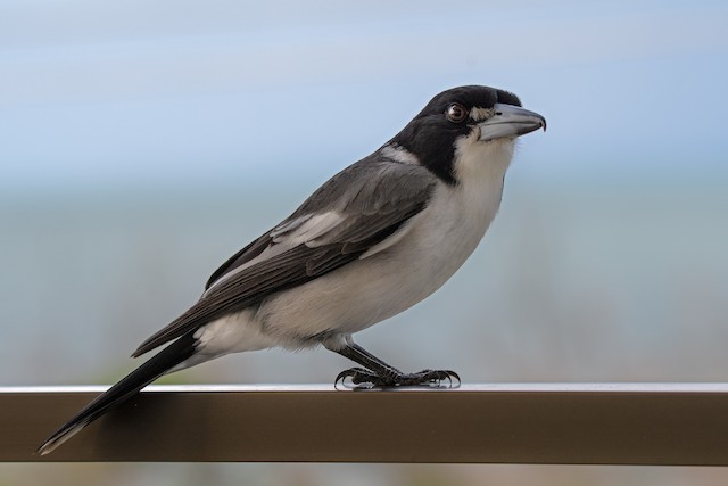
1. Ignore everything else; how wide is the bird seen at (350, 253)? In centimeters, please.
8.7 cm
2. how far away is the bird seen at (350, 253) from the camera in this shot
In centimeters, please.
56.2 cm
